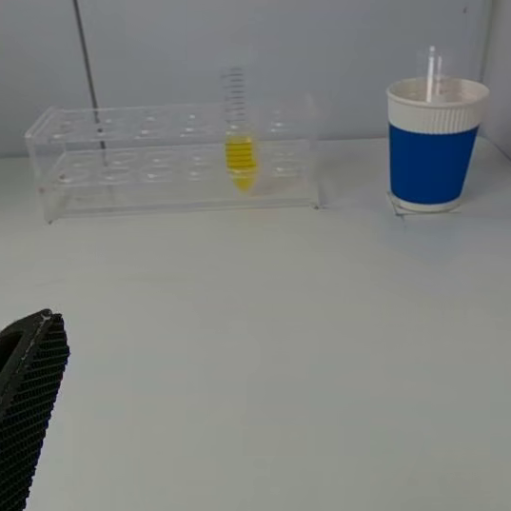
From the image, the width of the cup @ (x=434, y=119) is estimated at 6 cm.
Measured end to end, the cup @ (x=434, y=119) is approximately 11 cm.
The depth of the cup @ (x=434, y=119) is 46 cm.
